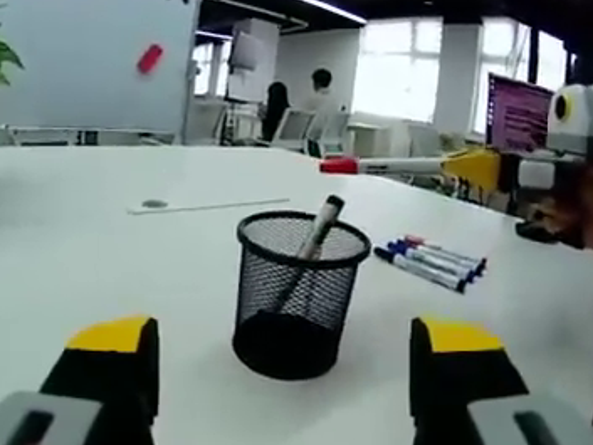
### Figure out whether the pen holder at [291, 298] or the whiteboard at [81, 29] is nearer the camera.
The pen holder.

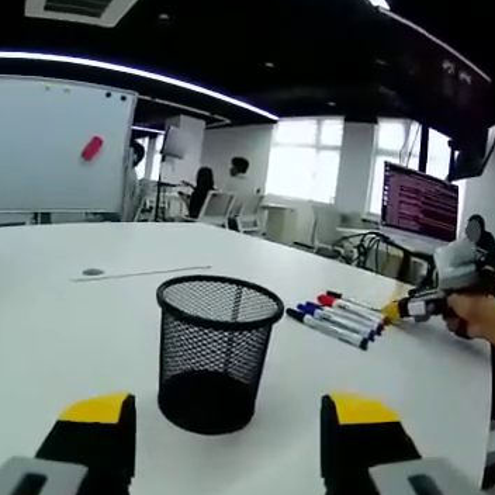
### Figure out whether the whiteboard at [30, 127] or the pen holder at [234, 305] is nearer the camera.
The pen holder.

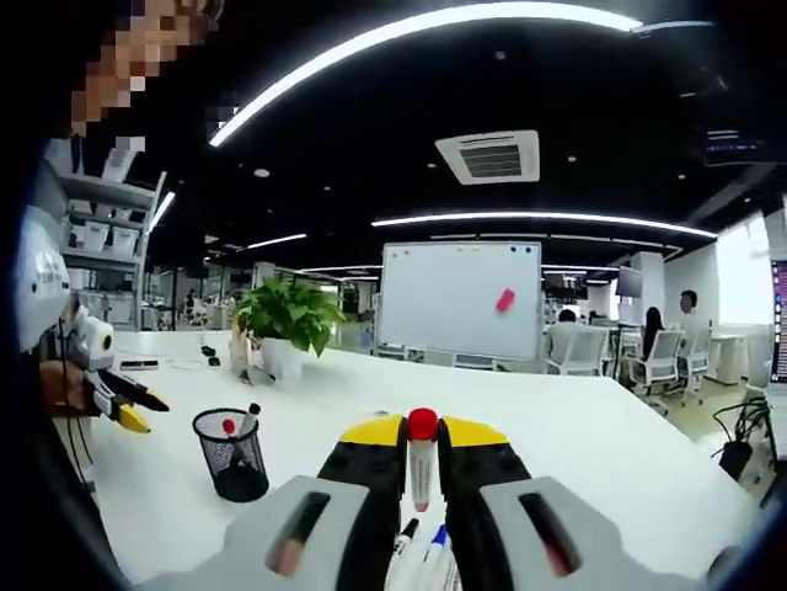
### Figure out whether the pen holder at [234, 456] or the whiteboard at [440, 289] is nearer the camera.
The pen holder.

